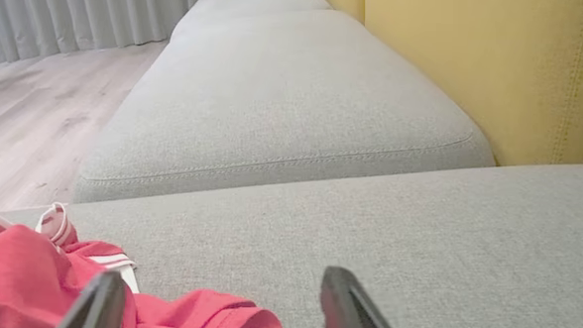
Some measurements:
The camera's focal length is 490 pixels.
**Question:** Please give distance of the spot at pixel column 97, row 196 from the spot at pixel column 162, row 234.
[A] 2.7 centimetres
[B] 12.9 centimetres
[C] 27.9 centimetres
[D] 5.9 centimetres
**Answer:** [C]

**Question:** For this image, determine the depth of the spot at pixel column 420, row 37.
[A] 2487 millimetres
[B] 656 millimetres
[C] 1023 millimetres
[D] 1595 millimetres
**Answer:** [C]

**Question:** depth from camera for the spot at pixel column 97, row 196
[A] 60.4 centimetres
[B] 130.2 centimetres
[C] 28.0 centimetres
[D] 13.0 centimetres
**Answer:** [A]

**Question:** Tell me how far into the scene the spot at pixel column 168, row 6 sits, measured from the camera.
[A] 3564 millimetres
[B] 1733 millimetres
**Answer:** [A]

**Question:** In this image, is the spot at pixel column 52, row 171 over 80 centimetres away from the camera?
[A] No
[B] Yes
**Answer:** [B]

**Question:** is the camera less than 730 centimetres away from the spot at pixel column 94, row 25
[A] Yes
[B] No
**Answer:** [A]

